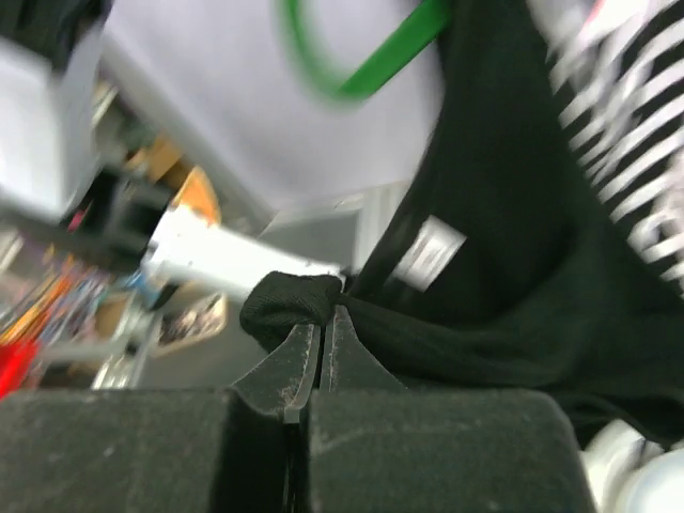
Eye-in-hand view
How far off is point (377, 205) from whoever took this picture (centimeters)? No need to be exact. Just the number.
71
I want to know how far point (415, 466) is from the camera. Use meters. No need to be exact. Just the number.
0.03
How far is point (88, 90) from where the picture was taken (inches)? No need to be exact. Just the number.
11
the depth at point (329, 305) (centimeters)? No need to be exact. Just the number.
13
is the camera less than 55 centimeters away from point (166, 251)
yes
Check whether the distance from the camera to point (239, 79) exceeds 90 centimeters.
no
